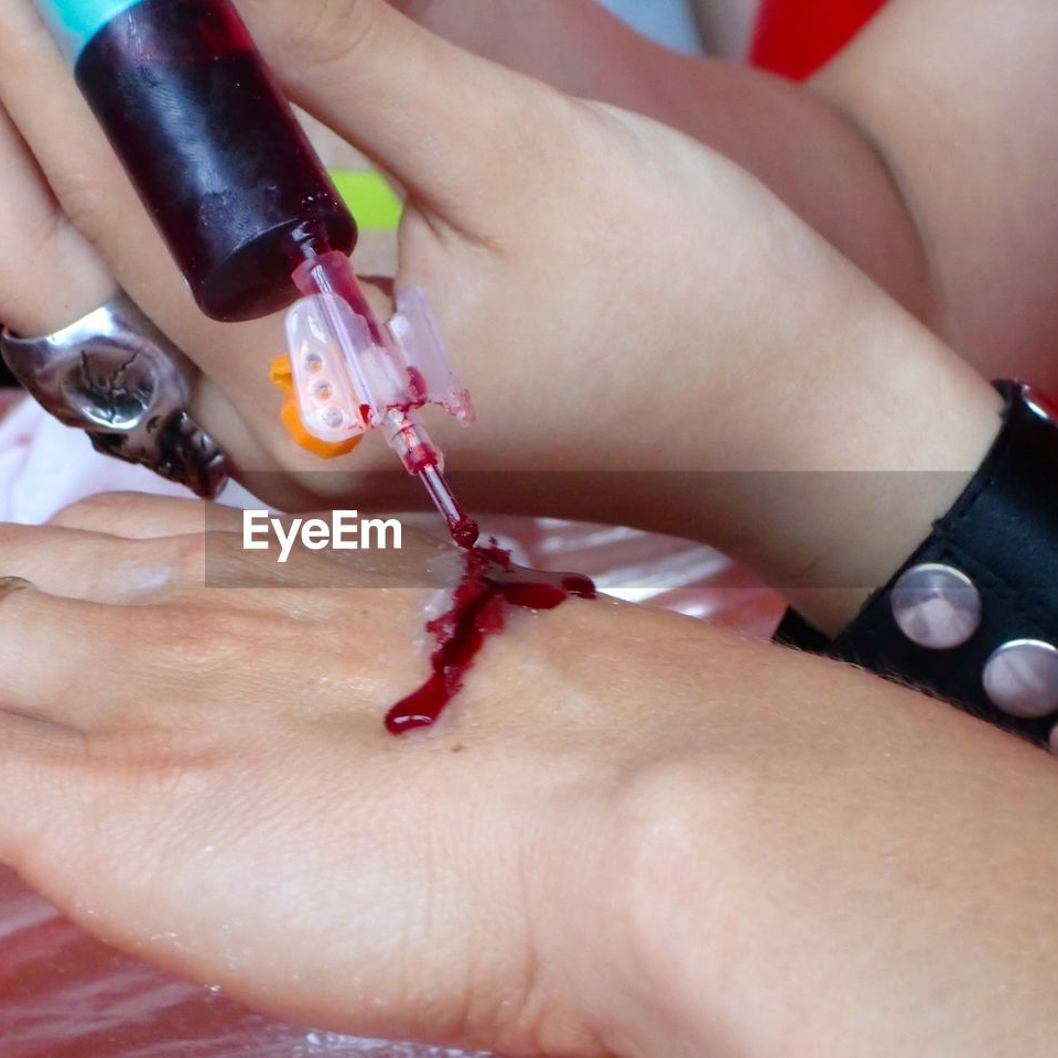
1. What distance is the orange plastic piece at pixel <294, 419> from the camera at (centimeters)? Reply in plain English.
The range from the camera to the orange plastic piece at pixel <294, 419> is 33.2 centimeters.
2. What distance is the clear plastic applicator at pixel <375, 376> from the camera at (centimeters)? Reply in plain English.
The range from the camera to the clear plastic applicator at pixel <375, 376> is 31.6 centimeters.
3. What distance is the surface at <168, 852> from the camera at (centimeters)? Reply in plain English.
The range from the camera to the surface at <168, 852> is 29.7 centimeters.
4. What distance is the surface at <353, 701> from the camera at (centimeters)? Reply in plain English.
The range from the camera to the surface at <353, 701> is 32.2 centimeters.
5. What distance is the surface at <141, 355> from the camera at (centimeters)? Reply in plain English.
The range from the camera to the surface at <141, 355> is 37.1 centimeters.
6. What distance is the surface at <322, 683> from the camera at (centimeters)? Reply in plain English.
The range from the camera to the surface at <322, 683> is 32.5 centimeters.
